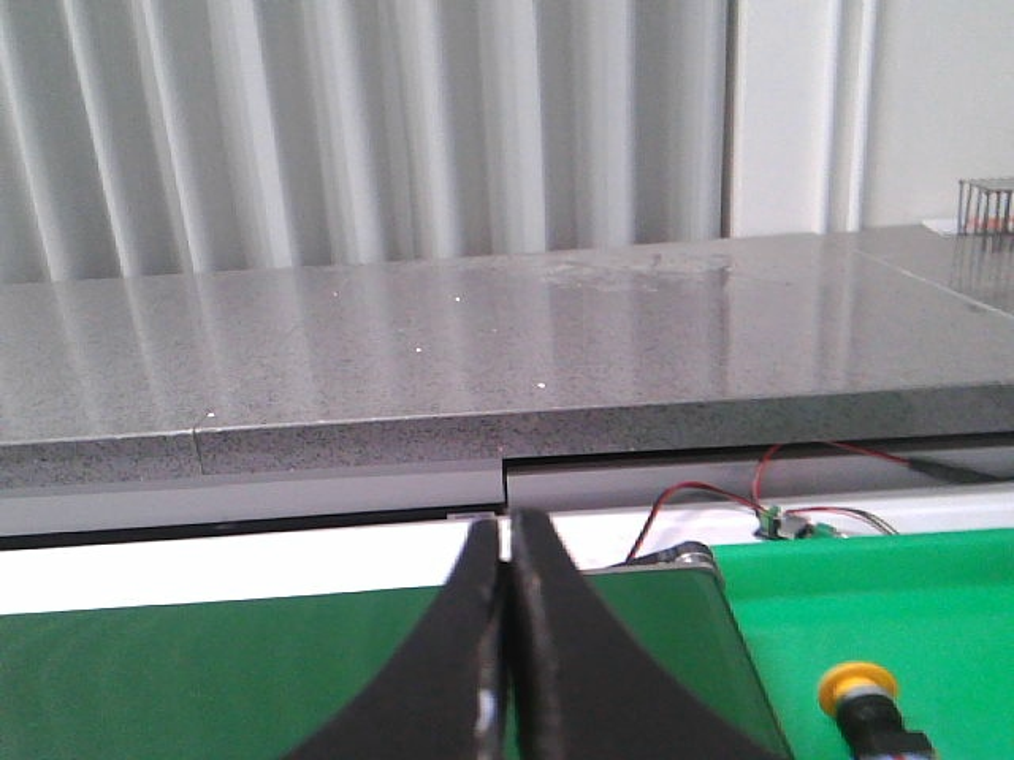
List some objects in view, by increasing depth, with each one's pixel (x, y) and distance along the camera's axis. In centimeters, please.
dark green board: [240, 680]; 36.7 cm
yellow and black knob: [861, 697]; 37.8 cm
white vertical blind: [138, 136]; 105.1 cm
black wire rack: [984, 205]; 107.6 cm

